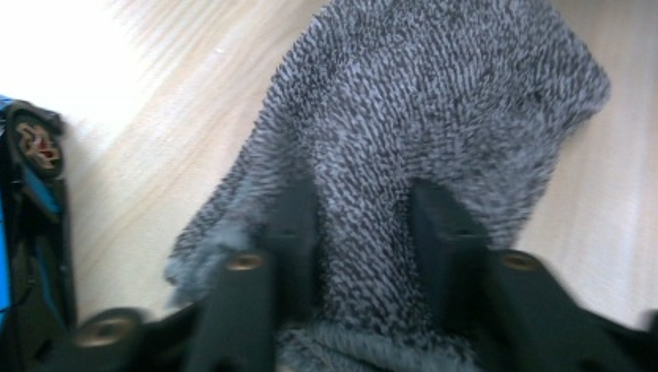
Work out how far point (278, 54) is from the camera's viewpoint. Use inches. 5.8
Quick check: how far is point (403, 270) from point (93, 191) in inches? 4.4
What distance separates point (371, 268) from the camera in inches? 3.1
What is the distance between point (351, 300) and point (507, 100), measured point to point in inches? 3.0
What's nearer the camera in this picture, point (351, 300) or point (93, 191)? point (351, 300)
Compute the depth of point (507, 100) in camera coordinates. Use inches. 4.0
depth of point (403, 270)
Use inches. 3.1
